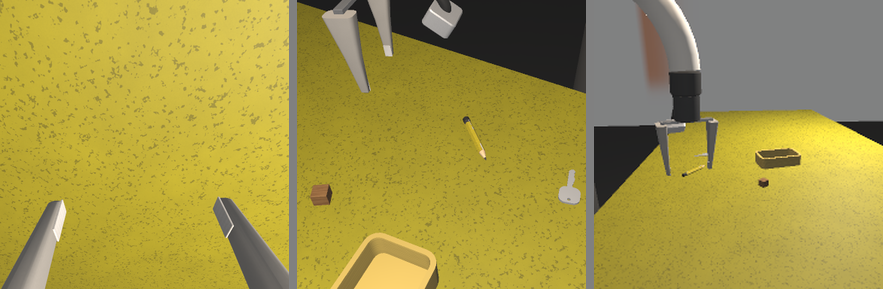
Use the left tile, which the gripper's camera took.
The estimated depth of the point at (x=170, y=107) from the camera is 160 millimeters.
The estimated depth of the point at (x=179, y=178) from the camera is 206 millimeters.
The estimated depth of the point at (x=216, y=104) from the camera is 163 millimeters.
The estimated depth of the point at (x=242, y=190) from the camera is 222 millimeters.
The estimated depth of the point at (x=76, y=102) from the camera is 150 millimeters.
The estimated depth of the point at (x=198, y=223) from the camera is 251 millimeters.
